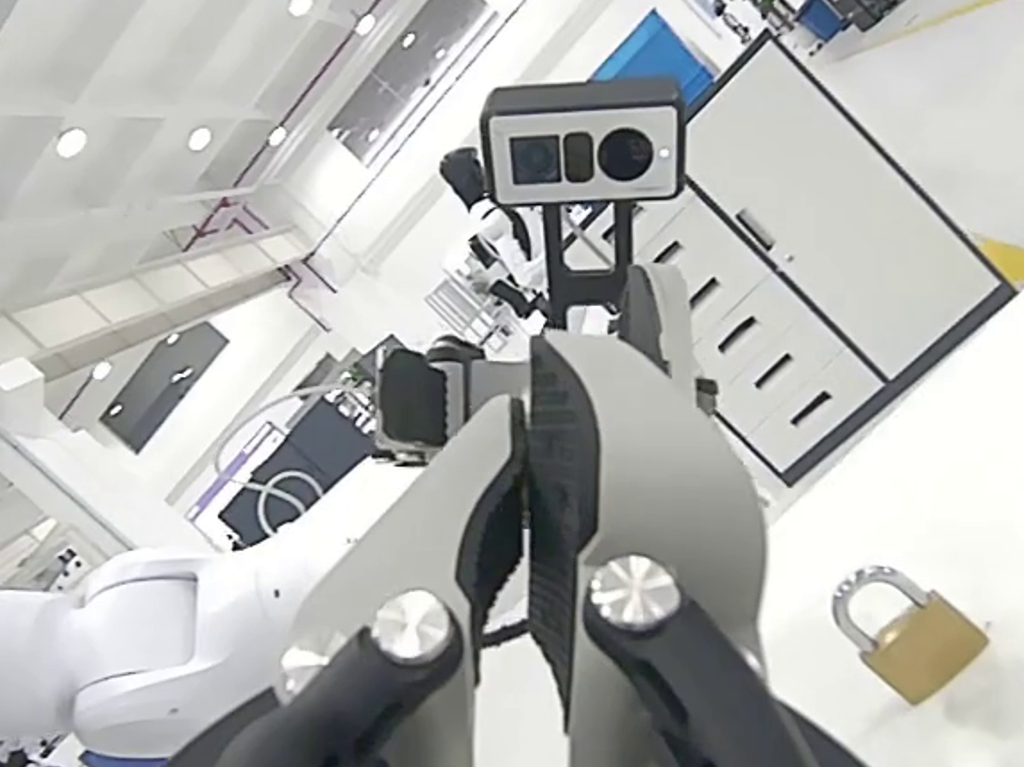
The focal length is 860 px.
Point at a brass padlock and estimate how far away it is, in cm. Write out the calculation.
Position in the image: (921, 649)
Edge pixels: (868, 664), (934, 592)
Apparent size = √((934 − 868)² + (664 − 592)²) = 98 px
True size ≈ 4.2 cm
Distance from the camera = focal length × true size / apparent size = 860 × 4.2 / 98 = 36.9 cm
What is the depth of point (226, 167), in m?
6.366
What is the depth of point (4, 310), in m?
5.493
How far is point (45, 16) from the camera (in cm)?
419.9
